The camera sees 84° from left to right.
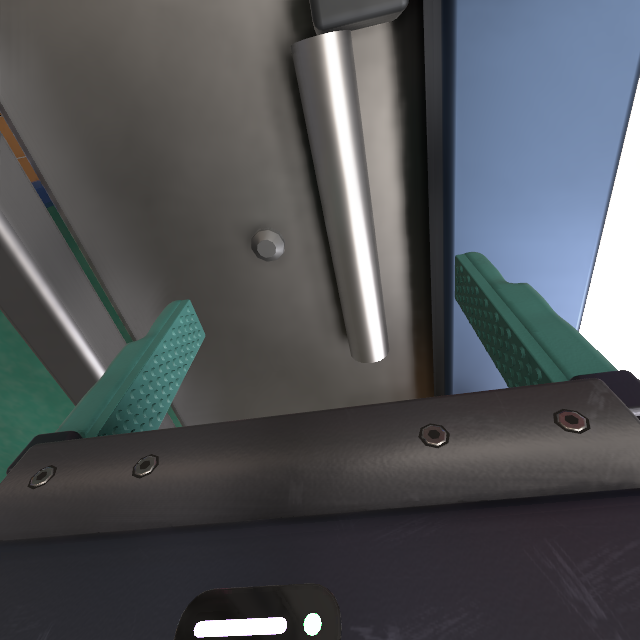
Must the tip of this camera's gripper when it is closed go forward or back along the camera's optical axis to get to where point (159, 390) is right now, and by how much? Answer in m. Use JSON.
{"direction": "back", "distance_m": 0.030}

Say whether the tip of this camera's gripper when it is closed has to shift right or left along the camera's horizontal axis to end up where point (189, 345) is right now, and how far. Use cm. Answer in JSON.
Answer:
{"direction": "left", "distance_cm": 5.4}

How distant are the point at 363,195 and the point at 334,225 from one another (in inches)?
0.86

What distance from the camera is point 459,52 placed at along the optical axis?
14.3cm

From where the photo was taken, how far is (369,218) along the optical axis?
0.646 ft

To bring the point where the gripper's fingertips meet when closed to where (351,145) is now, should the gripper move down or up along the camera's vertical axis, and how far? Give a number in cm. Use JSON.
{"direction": "up", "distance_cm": 7.6}

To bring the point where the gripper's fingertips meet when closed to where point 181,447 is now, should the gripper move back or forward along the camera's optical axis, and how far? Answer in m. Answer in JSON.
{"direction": "back", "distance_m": 0.087}

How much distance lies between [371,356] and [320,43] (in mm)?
172

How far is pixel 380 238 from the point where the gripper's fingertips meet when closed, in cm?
9.3

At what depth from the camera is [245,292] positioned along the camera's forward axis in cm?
24.9

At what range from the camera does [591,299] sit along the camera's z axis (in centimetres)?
24.6

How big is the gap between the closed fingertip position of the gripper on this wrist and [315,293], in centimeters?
9.6

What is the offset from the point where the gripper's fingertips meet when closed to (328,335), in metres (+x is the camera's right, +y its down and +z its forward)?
(0.006, 0.021, 0.115)

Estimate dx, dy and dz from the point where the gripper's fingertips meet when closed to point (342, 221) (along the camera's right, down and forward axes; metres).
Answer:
(0.012, -0.044, 0.041)

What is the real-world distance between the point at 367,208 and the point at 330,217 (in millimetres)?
21

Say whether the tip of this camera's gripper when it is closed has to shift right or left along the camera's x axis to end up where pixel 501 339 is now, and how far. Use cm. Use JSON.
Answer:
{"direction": "right", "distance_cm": 5.3}

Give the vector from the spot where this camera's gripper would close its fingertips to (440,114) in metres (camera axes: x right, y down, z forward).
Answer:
(0.054, -0.083, 0.008)

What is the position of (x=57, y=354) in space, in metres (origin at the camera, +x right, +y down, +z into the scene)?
(-0.170, 0.022, 0.231)

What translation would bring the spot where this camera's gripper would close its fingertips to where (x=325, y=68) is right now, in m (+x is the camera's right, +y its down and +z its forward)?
(0.002, -0.101, 0.004)

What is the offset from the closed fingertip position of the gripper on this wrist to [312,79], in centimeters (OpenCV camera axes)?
(-0.4, -9.8, 0.7)
